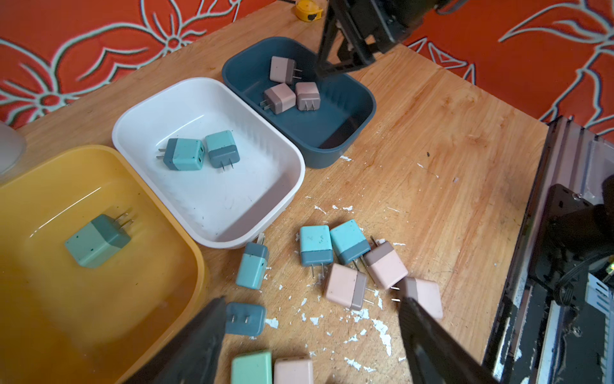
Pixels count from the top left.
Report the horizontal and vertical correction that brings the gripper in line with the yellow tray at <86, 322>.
25.0 cm left and 14.7 cm down, then it's aligned.

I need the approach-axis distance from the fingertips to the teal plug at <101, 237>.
Something like 13.7 cm.

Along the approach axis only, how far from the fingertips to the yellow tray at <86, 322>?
About 8.7 cm, forward only.

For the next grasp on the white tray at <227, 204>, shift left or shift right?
I'd say left.

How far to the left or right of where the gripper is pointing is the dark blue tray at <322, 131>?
For the dark blue tray at <322, 131>: 2.3 cm right.

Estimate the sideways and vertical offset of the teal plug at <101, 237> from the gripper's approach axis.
To line the gripper up with the teal plug at <101, 237> in its own frame, it should move 24.6 cm left and 7.7 cm down.

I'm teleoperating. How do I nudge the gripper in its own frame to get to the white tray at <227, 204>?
The fingertips will meet the white tray at <227, 204> after a gripper-frame move of 12.2 cm left, 7.7 cm down and 20.7 cm forward.

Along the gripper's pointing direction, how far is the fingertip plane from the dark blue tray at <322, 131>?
It's 33.1 cm.

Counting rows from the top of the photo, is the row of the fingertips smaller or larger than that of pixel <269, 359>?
The row number is smaller for the fingertips.

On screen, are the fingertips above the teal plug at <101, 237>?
No.

